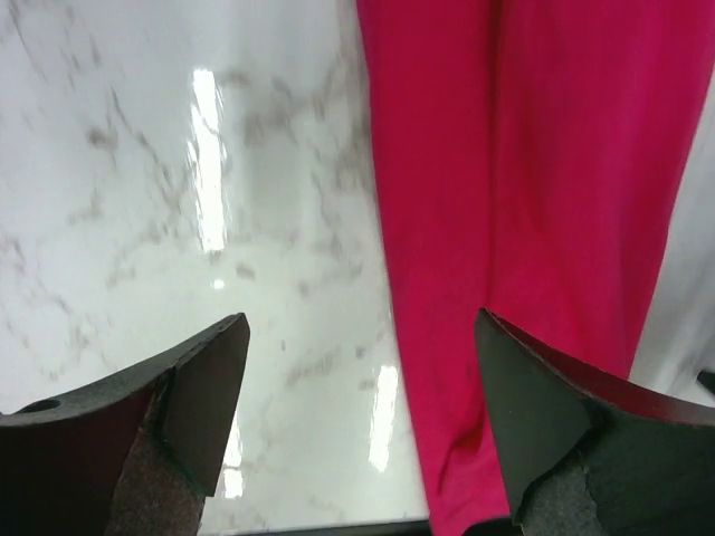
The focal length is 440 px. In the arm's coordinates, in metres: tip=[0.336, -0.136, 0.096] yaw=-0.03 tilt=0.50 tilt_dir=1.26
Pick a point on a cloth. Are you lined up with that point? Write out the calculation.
Cloth: at (534, 123)
Spot straight below the gripper: (336, 242)
Gap right in the image ≈ 0.096 m
Gap up in the image ≈ 0.058 m
Image right, in the arm's axes = (cos(yaw), sin(yaw)) = (cos(-0.03), sin(-0.03)) = (1.000, -0.030)
Image up, in the arm's axes = (-sin(yaw), cos(yaw)) = (0.030, 1.000)
Move = gap right * image right + gap up * image up = 0.096 * (1.000, -0.030) + 0.058 * (0.030, 1.000) = (0.098, 0.055) m
New position = tip + move = (0.336, -0.136) + (0.098, 0.055) = (0.434, -0.081) m
Length of the move = sqrt(0.098^2 + 0.055^2) = 0.112 m
Lined up (within 0.02 m)? 0.112 >= 0.02, so no
